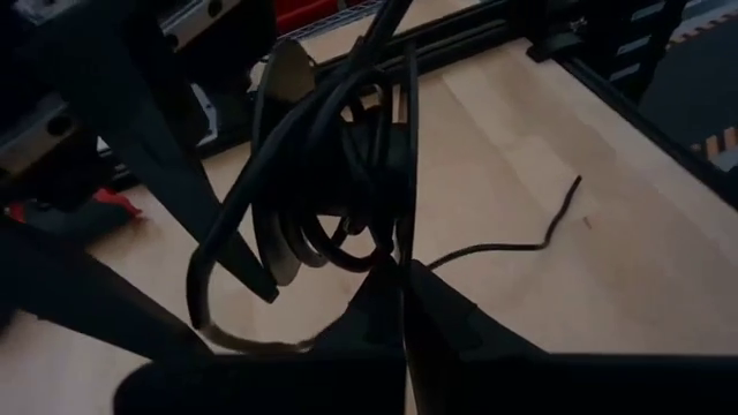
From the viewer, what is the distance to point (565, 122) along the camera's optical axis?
1.192 ft

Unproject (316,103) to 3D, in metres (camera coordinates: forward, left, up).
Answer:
(0.100, 0.015, 0.029)

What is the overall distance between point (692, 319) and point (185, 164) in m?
0.309

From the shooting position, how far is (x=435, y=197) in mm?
346

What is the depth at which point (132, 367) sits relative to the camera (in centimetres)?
31.2

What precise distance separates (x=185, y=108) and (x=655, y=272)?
31.0cm

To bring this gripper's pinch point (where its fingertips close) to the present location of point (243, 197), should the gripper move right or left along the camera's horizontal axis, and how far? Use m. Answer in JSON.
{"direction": "left", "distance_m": 0.043}

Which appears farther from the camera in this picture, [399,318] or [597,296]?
[597,296]

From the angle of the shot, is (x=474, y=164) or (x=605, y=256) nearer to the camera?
(x=605, y=256)

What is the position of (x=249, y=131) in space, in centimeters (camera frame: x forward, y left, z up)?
(44.9, 14.7, 9.5)

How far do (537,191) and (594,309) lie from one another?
10.8 centimetres

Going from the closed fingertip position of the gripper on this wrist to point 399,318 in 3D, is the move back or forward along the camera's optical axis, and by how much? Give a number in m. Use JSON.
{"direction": "back", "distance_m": 0.040}

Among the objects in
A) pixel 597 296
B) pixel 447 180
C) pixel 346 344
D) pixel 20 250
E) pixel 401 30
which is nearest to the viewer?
pixel 346 344

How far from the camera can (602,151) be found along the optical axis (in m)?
0.335

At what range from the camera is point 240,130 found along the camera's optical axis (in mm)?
445

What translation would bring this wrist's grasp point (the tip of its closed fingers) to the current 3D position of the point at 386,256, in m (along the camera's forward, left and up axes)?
(-0.005, 0.006, 0.006)

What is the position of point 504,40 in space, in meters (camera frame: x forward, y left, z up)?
(0.455, -0.163, 0.208)

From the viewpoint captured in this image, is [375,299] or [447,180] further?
[447,180]

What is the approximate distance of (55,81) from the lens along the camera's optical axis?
92mm

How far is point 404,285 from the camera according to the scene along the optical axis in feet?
0.283

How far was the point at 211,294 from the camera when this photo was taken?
338 mm

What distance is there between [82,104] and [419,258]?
0.840ft

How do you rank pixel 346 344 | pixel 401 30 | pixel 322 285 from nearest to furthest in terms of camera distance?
1. pixel 346 344
2. pixel 322 285
3. pixel 401 30

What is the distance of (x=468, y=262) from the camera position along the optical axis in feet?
0.988

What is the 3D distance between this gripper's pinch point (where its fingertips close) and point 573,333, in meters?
0.203

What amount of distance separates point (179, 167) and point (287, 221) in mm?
32

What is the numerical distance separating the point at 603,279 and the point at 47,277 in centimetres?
30.8
